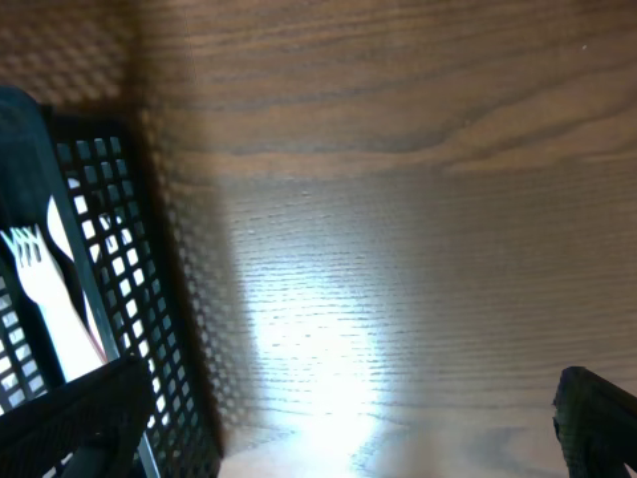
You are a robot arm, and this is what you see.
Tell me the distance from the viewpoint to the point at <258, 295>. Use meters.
Close to 0.289 m.
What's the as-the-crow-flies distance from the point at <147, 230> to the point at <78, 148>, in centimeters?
Estimated: 6.9 cm.
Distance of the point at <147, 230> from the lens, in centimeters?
27.0 cm or so.
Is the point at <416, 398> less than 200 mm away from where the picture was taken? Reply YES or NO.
NO
